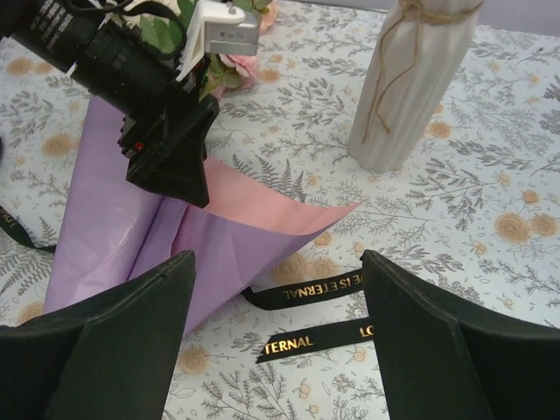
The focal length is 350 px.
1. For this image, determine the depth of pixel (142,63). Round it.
~26 cm.
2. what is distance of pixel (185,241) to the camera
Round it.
~37 cm.
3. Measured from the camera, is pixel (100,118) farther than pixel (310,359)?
Yes.
